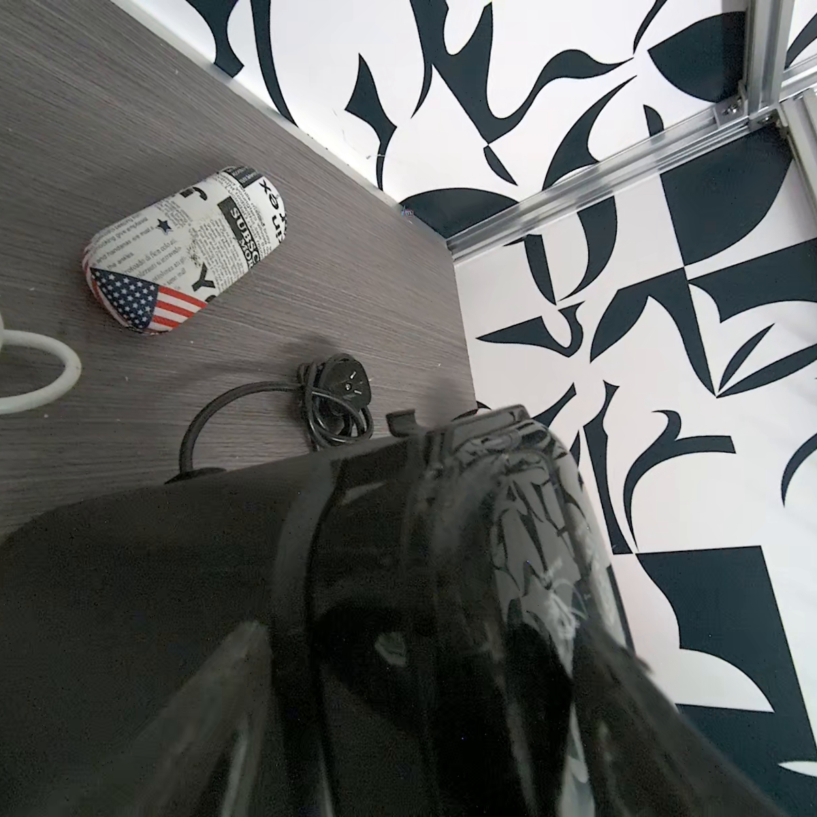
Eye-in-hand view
I need to know whether the newsprint-and-flag oval case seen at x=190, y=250 is less than 0.2 meters from the hand's fingertips.

Nope.

